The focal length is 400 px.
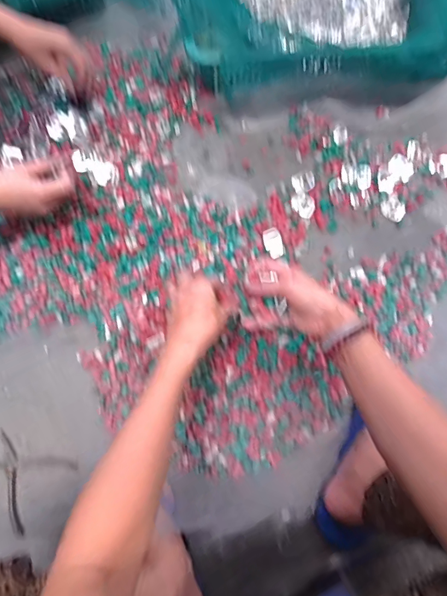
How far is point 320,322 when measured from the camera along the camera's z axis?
1.567ft

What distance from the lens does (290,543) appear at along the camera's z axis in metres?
0.556

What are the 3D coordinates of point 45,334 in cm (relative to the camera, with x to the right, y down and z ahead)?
(-28.7, 5.7, 66.6)

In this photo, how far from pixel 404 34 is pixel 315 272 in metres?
0.496

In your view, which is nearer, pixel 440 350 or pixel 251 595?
pixel 251 595

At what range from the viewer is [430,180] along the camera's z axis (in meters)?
0.714

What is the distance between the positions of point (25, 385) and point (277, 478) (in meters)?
0.410

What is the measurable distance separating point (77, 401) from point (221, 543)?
0.955 feet

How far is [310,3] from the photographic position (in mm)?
752

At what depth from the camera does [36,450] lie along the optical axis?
25.09 inches

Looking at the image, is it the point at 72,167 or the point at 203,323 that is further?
the point at 72,167

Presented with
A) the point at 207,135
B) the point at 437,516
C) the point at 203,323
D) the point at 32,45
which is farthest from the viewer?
the point at 207,135

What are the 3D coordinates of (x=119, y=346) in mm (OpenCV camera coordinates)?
(-164, 74, 656)

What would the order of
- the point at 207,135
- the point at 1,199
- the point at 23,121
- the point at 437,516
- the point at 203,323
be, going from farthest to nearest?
the point at 207,135
the point at 23,121
the point at 1,199
the point at 203,323
the point at 437,516

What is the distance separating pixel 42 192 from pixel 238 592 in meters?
0.590

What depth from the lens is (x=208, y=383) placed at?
23.75 inches

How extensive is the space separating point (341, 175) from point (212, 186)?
0.235 meters

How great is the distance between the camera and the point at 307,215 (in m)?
0.701

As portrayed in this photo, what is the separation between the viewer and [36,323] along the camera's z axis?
2.196ft

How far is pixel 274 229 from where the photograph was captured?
0.679m

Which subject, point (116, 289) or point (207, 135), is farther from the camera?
point (207, 135)

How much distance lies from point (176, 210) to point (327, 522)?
0.533 meters

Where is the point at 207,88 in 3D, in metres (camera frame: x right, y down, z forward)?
(-0.030, -0.411, 0.765)
